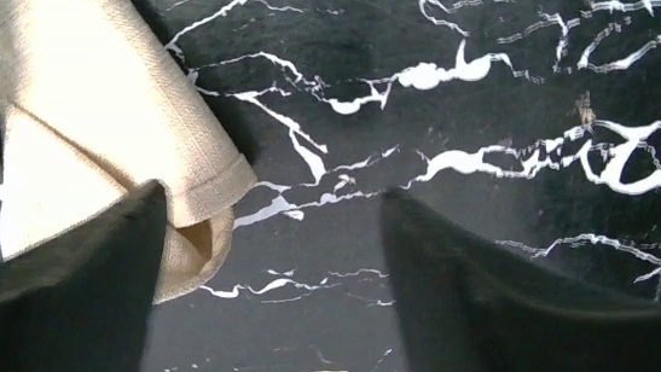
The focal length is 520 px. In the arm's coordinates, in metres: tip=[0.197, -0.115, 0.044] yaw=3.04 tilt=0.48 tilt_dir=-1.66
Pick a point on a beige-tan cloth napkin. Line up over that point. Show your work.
Beige-tan cloth napkin: pixel (110, 125)
Going straight down, the gripper lands at: (274, 144)
Offset right in the image ≈ -0.049 m
Offset up in the image ≈ 0.014 m
Image right, in the arm's axes = (cos(yaw), sin(yaw)) = (cos(3.04), sin(3.04)) = (-0.995, 0.101)
Image up, in the arm's axes = (-sin(yaw), cos(yaw)) = (-0.101, -0.995)
Move = offset right * image right + offset up * image up = -0.049 * (-0.995, 0.101) + 0.014 * (-0.101, -0.995) = (0.047, -0.019) m
Target = tip + move = (0.197, -0.115) + (0.047, -0.019) = (0.244, -0.134) m
Distance to move = sqrt(0.047^2 + (-0.019)^2) = 0.051 m
Lined up to begin with (within 0.02 m)? 0.051 >= 0.02, so no
